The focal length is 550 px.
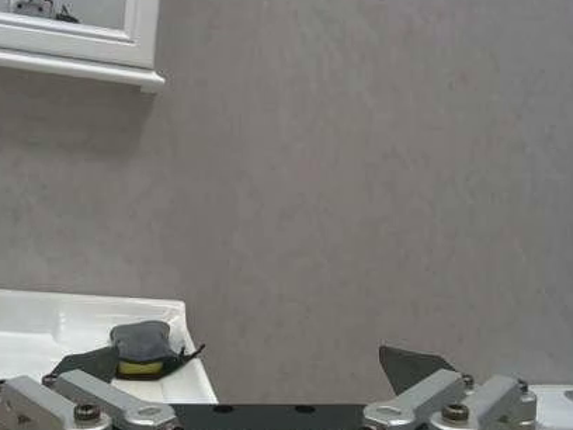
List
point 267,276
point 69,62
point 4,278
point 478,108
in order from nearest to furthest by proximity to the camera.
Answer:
point 69,62, point 4,278, point 267,276, point 478,108

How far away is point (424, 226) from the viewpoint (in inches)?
44.37

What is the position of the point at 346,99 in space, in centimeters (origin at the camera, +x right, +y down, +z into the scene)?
(10.8, -21.5, 104.3)

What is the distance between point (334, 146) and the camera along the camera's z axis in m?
1.05

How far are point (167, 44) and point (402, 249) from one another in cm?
59.2

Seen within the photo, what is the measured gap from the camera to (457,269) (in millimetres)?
1161

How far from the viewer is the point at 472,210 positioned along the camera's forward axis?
3.794 feet

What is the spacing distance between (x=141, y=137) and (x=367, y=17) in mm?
470

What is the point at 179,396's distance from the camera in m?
0.71

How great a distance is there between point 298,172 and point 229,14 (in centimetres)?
30.3

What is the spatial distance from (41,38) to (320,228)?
22.95 inches

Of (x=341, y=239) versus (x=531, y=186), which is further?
(x=531, y=186)

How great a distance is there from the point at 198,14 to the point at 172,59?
90mm

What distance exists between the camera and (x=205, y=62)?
0.95 metres

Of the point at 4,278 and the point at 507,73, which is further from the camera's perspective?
the point at 507,73

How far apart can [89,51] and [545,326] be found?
1077 mm

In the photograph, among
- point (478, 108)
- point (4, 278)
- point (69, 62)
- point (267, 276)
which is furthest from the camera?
point (478, 108)

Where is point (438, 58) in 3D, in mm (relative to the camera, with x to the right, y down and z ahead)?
(288, -299, 1094)

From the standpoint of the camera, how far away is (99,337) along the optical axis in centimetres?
87.5

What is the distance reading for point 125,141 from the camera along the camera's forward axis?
0.92 meters

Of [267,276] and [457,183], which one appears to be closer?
[267,276]

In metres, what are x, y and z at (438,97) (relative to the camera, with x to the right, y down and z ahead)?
(0.291, -0.226, 1.104)

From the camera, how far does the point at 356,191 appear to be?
1.07 meters
